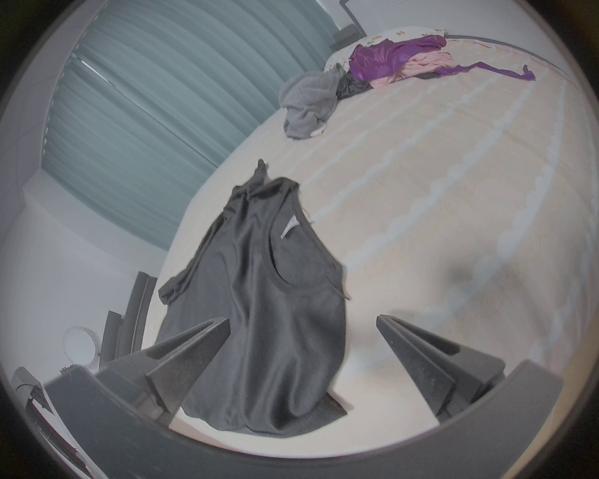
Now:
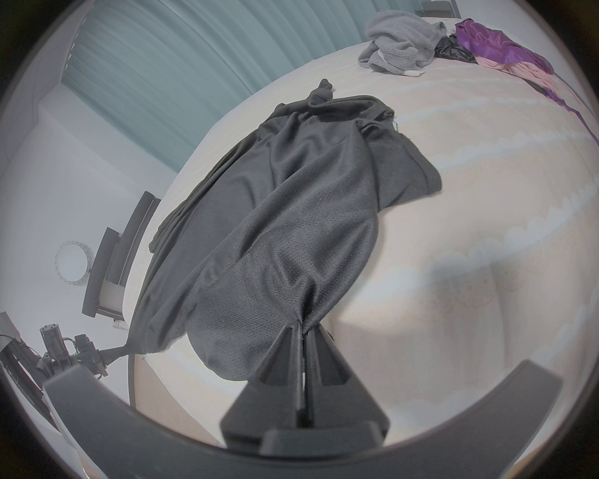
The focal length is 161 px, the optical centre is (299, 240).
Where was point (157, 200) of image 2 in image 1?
[153, 278]
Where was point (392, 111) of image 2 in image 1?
[296, 183]
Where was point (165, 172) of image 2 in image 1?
[154, 251]
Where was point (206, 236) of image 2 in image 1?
[203, 300]
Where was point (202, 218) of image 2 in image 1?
[198, 288]
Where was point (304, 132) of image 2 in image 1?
[251, 210]
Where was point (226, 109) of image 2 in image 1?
[197, 185]
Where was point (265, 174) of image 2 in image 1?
[232, 249]
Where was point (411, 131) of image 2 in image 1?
[308, 194]
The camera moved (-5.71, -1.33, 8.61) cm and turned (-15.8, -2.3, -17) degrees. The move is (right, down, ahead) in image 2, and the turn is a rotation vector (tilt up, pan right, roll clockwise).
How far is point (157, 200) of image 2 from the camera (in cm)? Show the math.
Match in image 1: (153, 278)
Lens distortion: too large to triangulate
Depth by eye ~ 168.1 cm
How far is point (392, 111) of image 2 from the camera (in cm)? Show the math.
Match in image 1: (296, 183)
Lens distortion: too large to triangulate
Depth by eye ~ 12.6 cm
